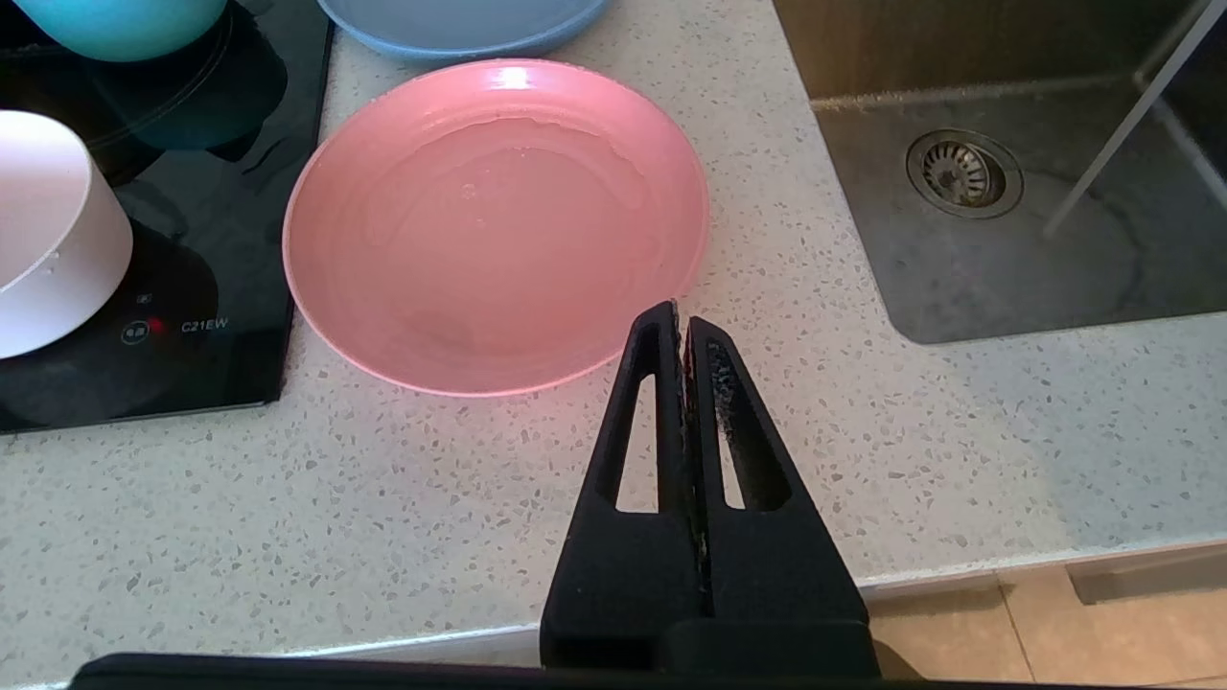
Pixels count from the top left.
1. width of the salmon-pink plate? Tell me briefly.
20.3 cm wide.
2. Tell me the distance from the camera to the salmon-pink plate. Tell me briefly.
It's roughly 32.6 cm from the lens.
